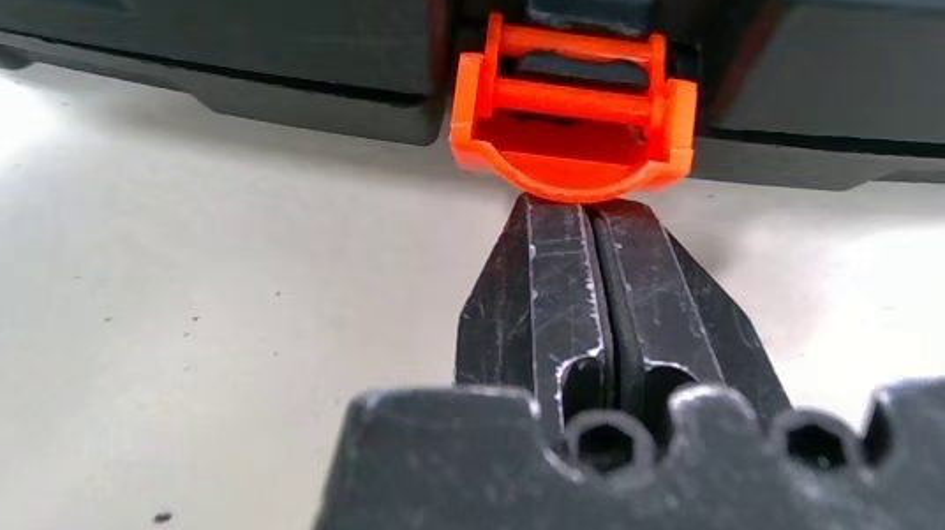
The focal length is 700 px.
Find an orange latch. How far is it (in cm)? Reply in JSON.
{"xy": [572, 115], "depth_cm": 7.9}
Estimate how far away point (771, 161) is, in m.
0.091
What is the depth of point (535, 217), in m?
0.080
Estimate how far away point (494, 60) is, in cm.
7.5
